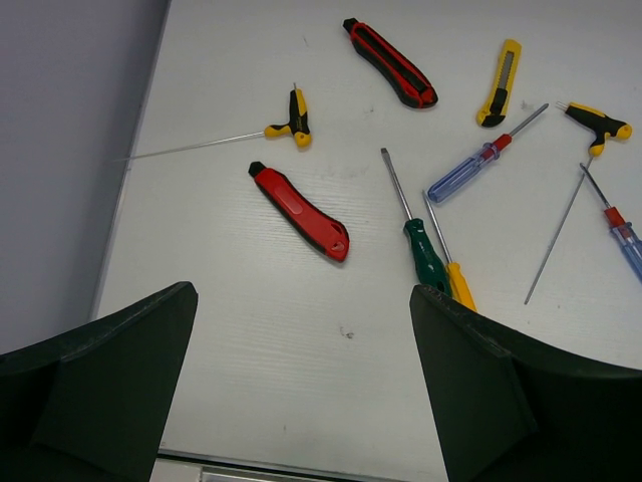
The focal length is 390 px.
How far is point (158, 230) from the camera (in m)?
0.46
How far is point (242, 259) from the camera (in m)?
0.45
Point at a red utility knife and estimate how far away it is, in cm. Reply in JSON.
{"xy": [299, 211], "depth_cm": 43.8}
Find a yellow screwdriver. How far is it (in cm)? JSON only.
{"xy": [460, 284], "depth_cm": 42.1}
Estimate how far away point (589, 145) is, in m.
0.47
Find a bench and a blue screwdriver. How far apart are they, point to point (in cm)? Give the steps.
Bench: pixel (252, 351), depth ≈ 42.6 cm
Blue screwdriver: pixel (471, 171), depth ≈ 45.2 cm
Gap across the image ≈ 32.1 cm
Depth gap = 45.2 - 42.6 = 2.6 cm
Total distance = √(gap across the image² + depth gap²) = √(32.1² + 2.6²) = 32.2 cm
